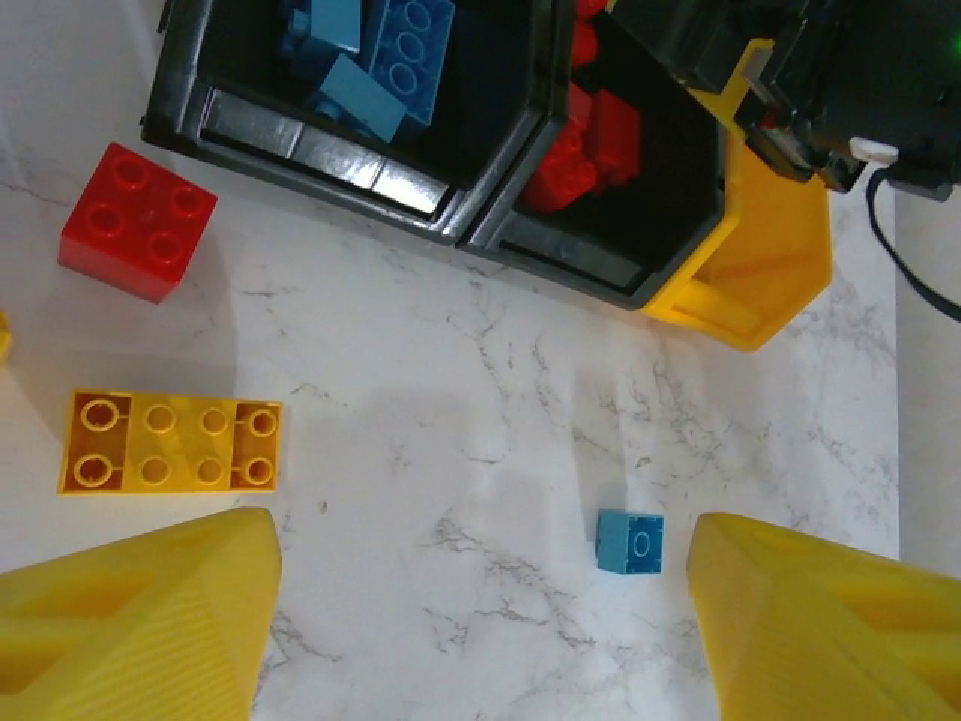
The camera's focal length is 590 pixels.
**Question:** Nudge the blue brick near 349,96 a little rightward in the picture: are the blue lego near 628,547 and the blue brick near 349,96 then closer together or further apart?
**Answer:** Closer together

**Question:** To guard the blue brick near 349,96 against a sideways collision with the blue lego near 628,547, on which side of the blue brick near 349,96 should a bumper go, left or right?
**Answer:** Right

